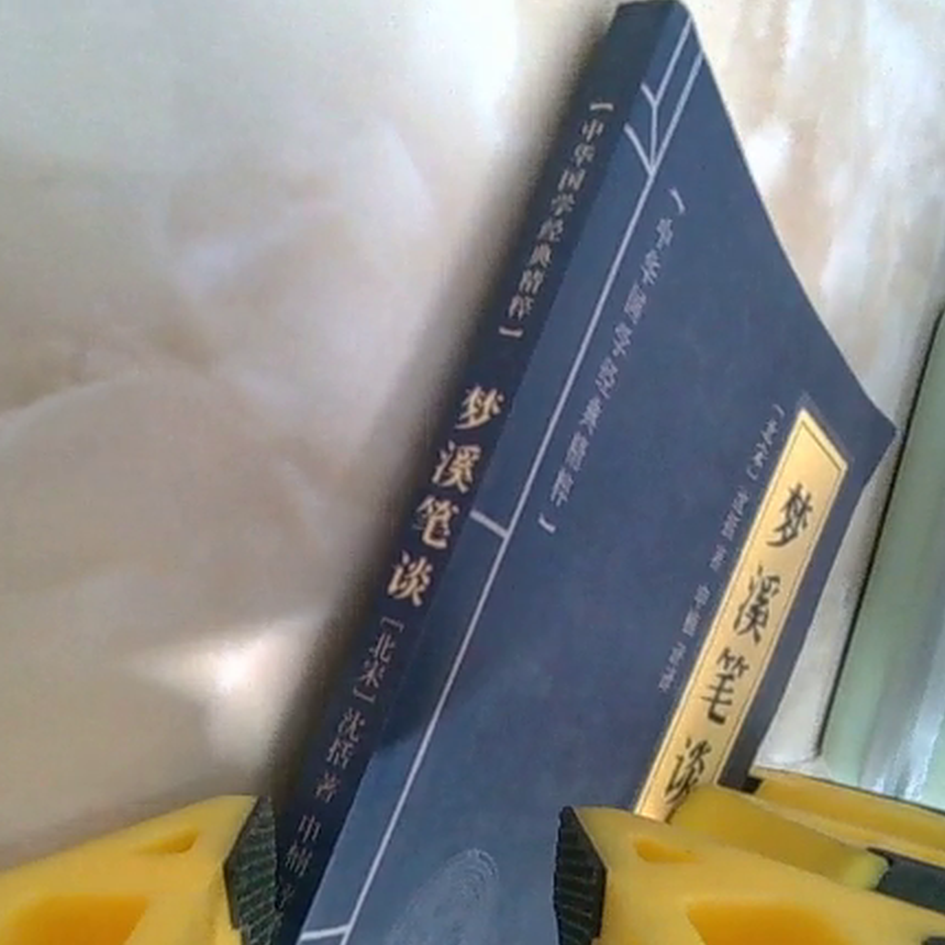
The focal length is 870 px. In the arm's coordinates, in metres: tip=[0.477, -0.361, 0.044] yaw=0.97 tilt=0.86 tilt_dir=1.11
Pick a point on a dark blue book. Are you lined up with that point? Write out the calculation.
Dark blue book: pixel (662, 440)
Spot straight below the gripper: (355, 807)
Offset right in the picture ≈ 0.064 m
Offset up in the picture ≈ 0.032 m
Picture right, in the arm's axes = (cos(yaw), sin(yaw)) = (cos(0.97), sin(0.97)) = (0.565, 0.825)
Picture up, in the arm's axes = (-sin(yaw), cos(yaw)) = (-0.825, 0.565)
Move = offset right × picture right + offset up × picture up = 0.064 × (0.565, 0.825) + 0.032 × (-0.825, 0.565) = (0.010, 0.071) m
New position = tip + move = (0.477, -0.361) + (0.010, 0.071) = (0.487, -0.290) m
Length of the move = √(0.010² + 0.071²) = 0.072 m
Lined up (within 0.02 m)? 0.072 ≥ 0.02, so no
